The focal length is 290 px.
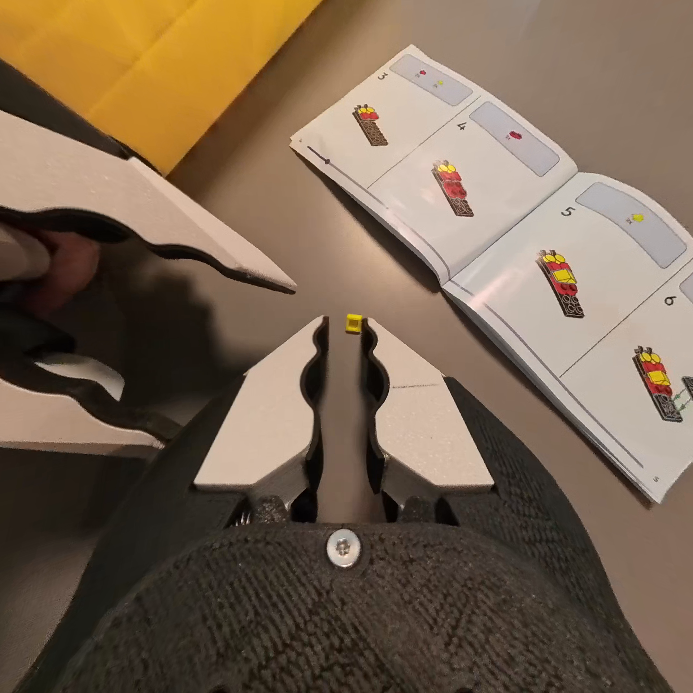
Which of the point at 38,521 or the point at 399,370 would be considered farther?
the point at 38,521

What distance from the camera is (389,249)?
0.164 m

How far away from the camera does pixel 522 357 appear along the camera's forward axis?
0.139 m

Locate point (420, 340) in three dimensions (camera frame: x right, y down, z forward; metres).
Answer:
(0.039, -0.003, 0.153)

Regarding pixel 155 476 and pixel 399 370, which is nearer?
pixel 155 476

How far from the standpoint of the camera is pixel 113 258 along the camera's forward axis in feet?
0.569

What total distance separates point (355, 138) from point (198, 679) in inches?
8.44

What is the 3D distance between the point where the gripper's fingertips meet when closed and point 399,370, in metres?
0.062

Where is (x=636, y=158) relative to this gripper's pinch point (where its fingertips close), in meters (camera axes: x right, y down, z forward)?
(0.163, -0.092, 0.010)

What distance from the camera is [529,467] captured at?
67 millimetres

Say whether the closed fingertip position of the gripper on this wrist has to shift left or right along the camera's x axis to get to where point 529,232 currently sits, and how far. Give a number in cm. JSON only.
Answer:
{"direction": "right", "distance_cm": 9.7}

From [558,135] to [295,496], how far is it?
232mm

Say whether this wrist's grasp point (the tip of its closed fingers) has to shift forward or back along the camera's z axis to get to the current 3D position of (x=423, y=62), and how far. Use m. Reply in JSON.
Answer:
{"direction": "forward", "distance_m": 0.029}

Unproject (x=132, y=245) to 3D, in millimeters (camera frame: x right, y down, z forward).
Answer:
(-128, -61, 174)

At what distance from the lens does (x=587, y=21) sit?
183mm

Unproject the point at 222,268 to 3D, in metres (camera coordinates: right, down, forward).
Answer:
(-0.043, -0.027, 0.102)

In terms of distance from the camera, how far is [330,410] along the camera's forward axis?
149mm

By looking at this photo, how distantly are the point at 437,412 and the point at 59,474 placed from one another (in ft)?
0.638

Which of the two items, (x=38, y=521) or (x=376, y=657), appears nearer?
(x=376, y=657)

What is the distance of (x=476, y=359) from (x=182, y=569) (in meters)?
0.142

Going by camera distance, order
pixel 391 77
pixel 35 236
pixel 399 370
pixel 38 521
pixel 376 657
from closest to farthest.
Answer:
pixel 376 657
pixel 399 370
pixel 35 236
pixel 38 521
pixel 391 77

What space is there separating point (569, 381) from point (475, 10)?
0.243 meters

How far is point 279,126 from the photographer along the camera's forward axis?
0.603ft

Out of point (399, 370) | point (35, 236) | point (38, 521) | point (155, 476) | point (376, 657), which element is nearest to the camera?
point (376, 657)

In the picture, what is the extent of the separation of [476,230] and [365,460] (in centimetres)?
13.1

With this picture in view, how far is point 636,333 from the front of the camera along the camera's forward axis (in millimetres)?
140

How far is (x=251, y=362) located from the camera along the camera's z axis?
15.6 cm
